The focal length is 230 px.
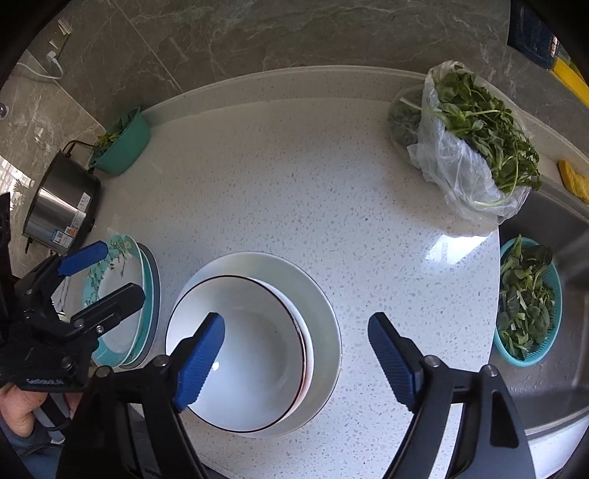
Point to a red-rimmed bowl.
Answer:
[239,354]

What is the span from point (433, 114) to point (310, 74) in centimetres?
21.7

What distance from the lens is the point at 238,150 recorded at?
318 millimetres

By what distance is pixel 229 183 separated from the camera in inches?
11.72

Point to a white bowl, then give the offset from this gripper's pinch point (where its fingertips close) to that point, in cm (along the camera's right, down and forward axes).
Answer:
(324, 317), offset (1.9, 0.6, 2.3)

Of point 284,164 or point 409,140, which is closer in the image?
point 409,140

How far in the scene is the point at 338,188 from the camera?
25.2cm

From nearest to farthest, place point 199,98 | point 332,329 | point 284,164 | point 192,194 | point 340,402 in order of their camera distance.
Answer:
point 332,329 < point 340,402 < point 284,164 < point 192,194 < point 199,98

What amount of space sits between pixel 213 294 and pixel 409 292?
176 millimetres

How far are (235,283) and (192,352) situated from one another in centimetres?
7.7

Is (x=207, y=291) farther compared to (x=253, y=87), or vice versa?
(x=253, y=87)

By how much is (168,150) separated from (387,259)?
1.509 feet

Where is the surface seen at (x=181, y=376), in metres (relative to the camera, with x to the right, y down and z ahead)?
(-0.040, 0.043, 0.065)

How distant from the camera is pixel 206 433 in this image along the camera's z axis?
0.19 metres

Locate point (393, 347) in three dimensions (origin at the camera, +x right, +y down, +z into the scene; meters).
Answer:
(0.040, 0.037, 0.080)

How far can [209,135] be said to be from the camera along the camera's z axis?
358mm

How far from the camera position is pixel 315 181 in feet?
0.86

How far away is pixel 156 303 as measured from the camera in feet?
0.79

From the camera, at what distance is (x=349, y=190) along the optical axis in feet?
0.81
